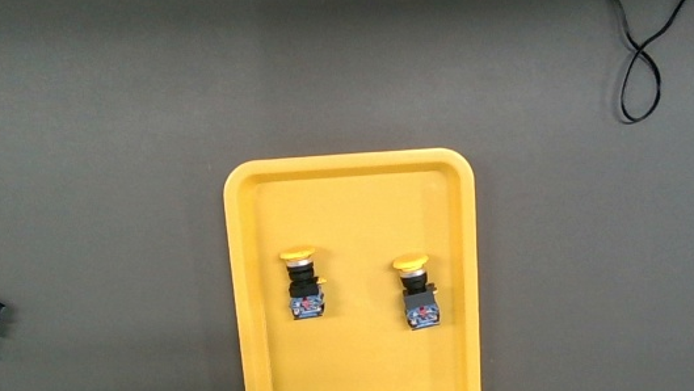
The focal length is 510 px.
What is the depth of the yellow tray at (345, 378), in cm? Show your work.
True size ≈ 26.5 cm
Edges: (236, 308), (477, 294)
Size in pixels = √((477 - 236)² + (308 - 294)²) = 241 px
Distance from the camera = focal length · true size / size in pixels = 510 · 26.5 / 241 = 56.1 cm
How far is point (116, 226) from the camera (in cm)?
58.0
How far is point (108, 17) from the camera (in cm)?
54.3
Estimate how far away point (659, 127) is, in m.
0.545
